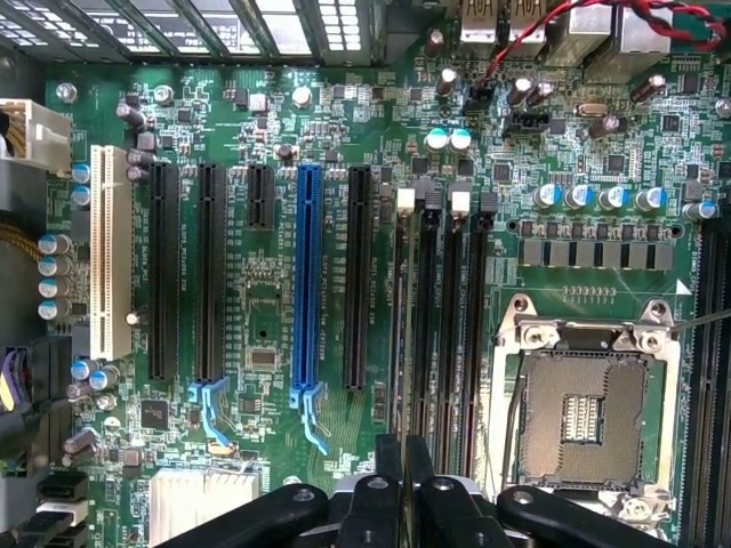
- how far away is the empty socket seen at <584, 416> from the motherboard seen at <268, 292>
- Roughly 14.3 centimetres
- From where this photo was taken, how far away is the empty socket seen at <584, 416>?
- Roughly 18.7 centimetres
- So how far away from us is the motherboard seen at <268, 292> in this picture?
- Roughly 19.1 centimetres
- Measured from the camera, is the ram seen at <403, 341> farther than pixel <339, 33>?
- Yep
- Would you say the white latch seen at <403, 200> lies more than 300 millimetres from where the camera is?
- Nope
